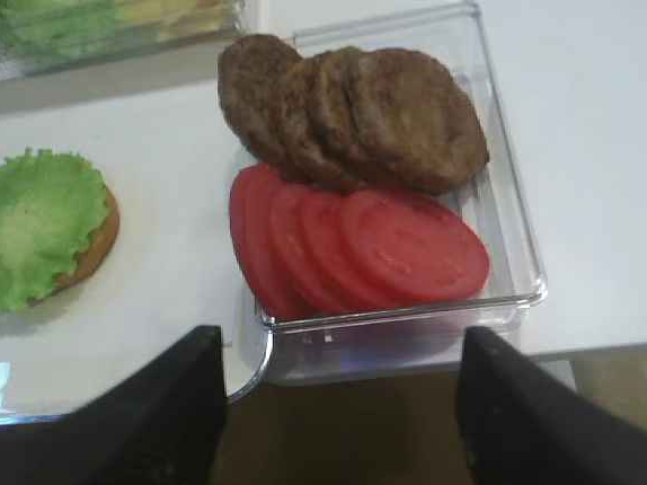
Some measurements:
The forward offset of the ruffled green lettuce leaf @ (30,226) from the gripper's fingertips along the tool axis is 0.222 metres.
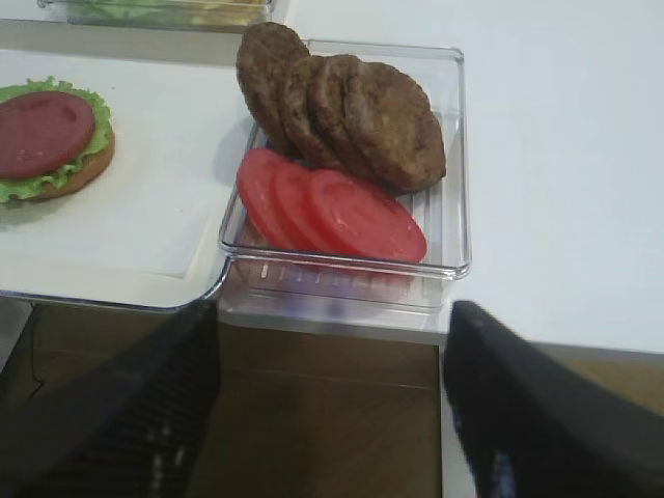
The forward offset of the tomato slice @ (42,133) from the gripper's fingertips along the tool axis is 0.233 metres.
